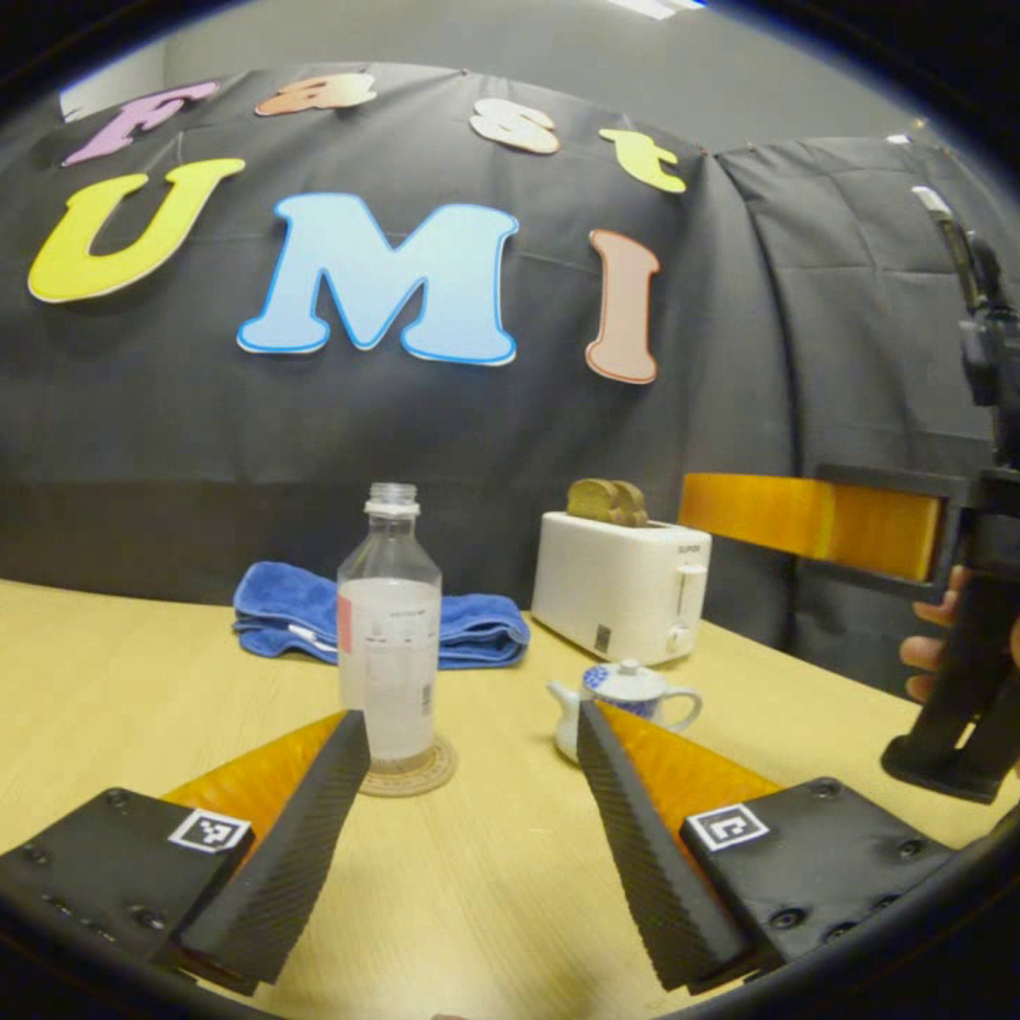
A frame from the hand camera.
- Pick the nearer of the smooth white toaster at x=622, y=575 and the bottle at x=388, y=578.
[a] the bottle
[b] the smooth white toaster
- a
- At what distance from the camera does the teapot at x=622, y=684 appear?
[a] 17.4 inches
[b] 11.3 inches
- b
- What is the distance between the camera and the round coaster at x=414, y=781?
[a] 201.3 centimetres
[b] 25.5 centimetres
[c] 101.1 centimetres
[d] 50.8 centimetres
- b
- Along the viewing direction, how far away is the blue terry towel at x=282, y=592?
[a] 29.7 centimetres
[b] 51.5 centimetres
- b
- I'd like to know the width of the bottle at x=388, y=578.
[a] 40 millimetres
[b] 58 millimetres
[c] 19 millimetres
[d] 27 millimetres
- b
